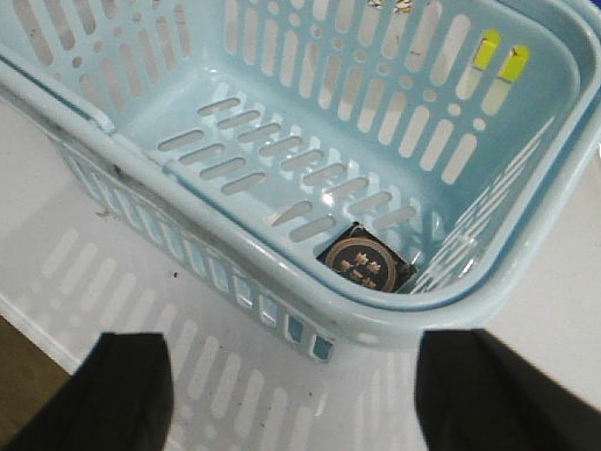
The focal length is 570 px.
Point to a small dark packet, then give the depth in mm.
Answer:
(366, 263), 391 mm

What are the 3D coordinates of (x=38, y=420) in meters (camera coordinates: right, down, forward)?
(-0.040, 0.030, 0.087)

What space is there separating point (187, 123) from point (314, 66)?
0.11 metres

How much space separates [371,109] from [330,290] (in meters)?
0.25

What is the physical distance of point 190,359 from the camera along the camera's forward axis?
1.258 ft

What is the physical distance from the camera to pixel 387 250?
397mm

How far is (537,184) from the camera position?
0.25 meters

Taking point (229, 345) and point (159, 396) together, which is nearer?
point (159, 396)

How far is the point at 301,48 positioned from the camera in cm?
43.0

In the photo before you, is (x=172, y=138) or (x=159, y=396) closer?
(x=159, y=396)

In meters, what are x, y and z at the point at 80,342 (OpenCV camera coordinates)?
(-0.147, 0.078, 0.382)

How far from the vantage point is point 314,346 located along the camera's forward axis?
1.148 ft

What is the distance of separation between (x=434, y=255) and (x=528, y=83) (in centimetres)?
13.3

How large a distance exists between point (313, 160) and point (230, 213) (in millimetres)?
243

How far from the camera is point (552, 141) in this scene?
264 millimetres

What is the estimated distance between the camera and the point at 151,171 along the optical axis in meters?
0.23

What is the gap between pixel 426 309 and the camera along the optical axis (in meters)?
0.21

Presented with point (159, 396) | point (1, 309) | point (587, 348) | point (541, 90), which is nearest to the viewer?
point (159, 396)
